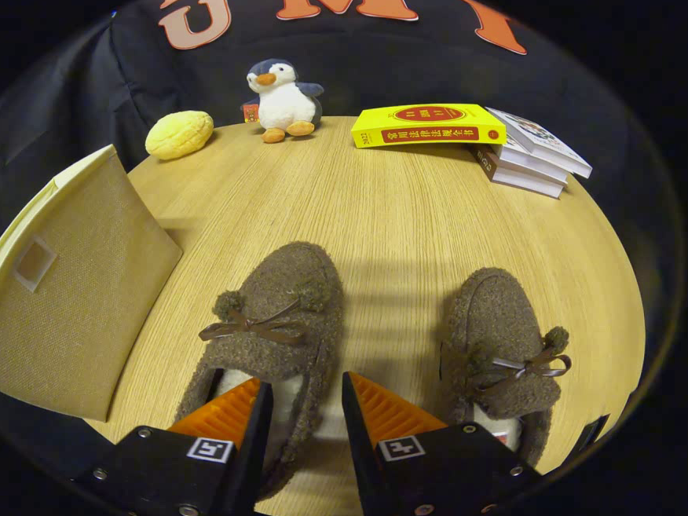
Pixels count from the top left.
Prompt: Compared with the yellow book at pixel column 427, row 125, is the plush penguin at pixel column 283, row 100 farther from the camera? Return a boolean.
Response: true

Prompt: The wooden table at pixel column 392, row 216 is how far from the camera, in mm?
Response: 304 millimeters

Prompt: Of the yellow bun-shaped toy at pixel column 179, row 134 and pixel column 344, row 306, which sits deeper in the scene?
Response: the yellow bun-shaped toy at pixel column 179, row 134

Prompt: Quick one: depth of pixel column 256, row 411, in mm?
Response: 89 millimeters

